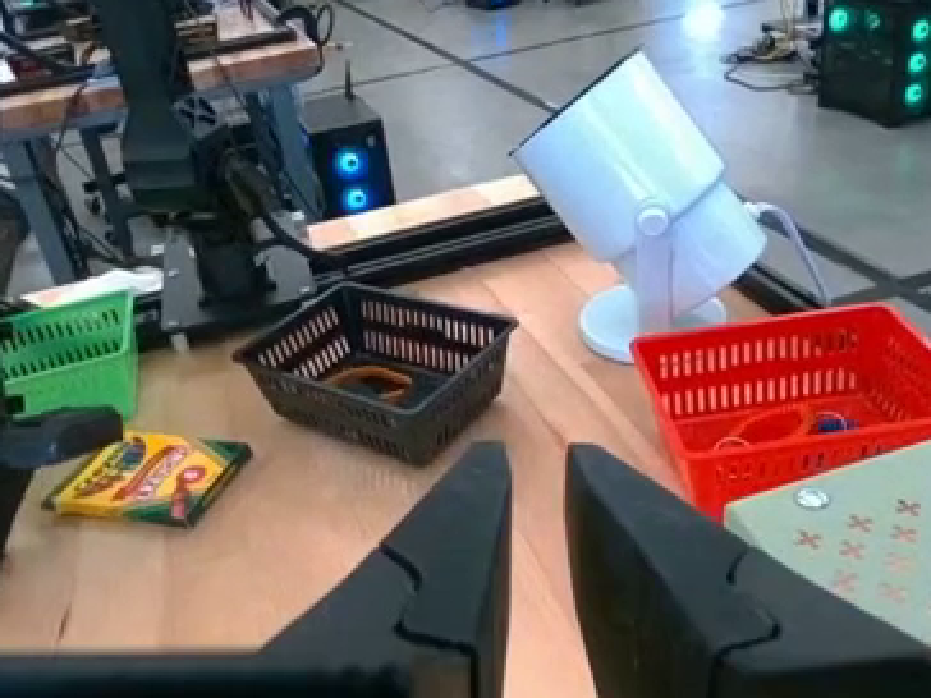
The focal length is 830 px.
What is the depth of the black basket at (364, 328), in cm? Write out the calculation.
True size ≈ 16.6 cm
Edges: (249, 344), (494, 397)
Size in the image = sqrt((494 - 249)^2 + (397 - 344)^2) = 251 px
Depth = focal length * true size / size in the image = 830 * 16.6 / 251 = 54.9 cm
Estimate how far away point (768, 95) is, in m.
3.836
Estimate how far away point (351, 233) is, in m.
0.813
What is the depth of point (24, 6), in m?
2.300
